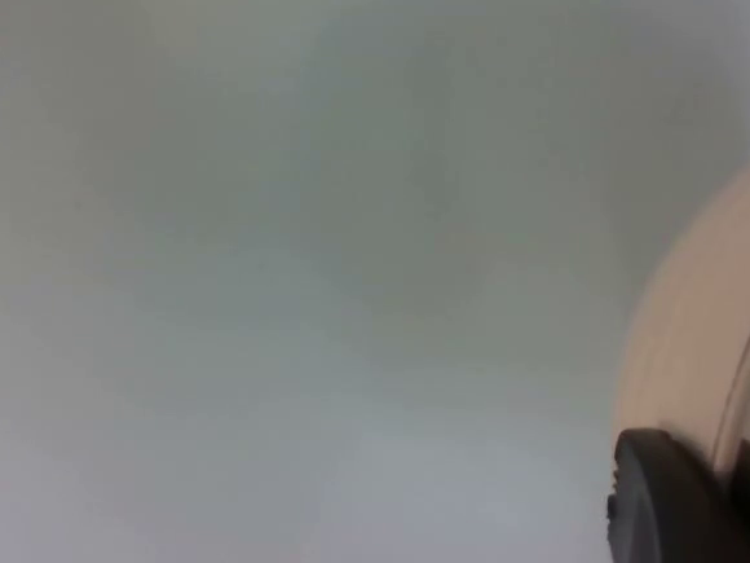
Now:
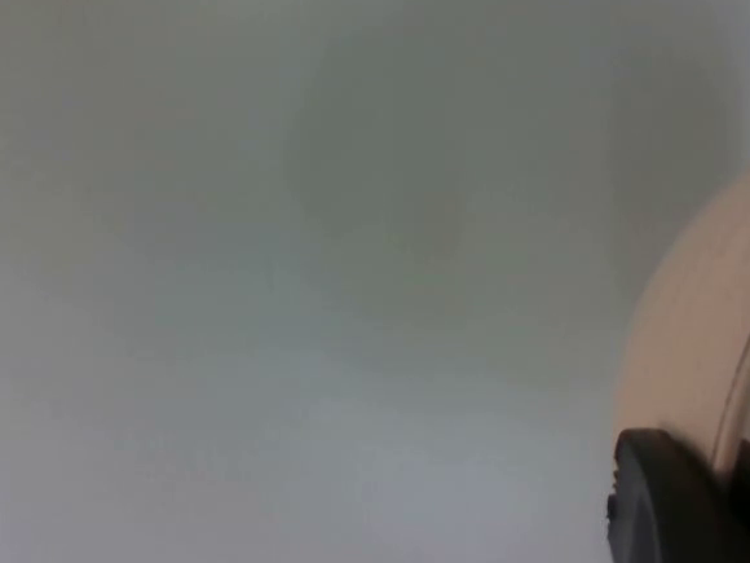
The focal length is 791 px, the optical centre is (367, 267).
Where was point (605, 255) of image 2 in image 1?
[600, 252]
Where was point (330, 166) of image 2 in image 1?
[318, 171]
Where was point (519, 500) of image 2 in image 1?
[521, 501]
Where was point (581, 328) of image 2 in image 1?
[578, 326]
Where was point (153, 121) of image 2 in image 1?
[139, 132]
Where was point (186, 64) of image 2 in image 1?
[170, 74]
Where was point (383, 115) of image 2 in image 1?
[369, 119]
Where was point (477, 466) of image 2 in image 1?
[477, 468]
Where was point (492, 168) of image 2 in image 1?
[481, 168]
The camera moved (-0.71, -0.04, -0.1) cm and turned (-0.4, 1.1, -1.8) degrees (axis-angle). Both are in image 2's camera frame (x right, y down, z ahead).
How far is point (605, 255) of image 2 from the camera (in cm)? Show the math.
In image 1: (600, 252)
Lens distortion: small
Without the rotation = (600, 252) rotated by (0.4, -1.1, 1.8) degrees = (584, 254)
Shift in x = 584 - 605 = -21 px
Pixels from centre = 584 - 367 = 217 px
Depth = (focal length · move right - pixels from centre · move ahead) / shift = (791 · (-0.71) - 217 · (-0.1)) / (-21) = (-561.61 - (-21.7)) / (-21) = -539.91 / (-21) = 25.7 cm
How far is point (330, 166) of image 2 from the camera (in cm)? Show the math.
In image 1: (318, 171)
Lens distortion: small
Without the rotation = (318, 171) rotated by (0.4, -1.1, 1.8) degrees = (306, 164)
Shift in x = 306 - 330 = -24 px
Pixels from centre = 306 - 367 = -61 px
Depth = (focal length · move right - pixels from centre · move ahead) / shift = (791 · (-0.71) - (-61) · (-0.1)) / (-24) = (-561.61 - 6.1) / (-24) = -567.71 / (-24) = 23.7 cm
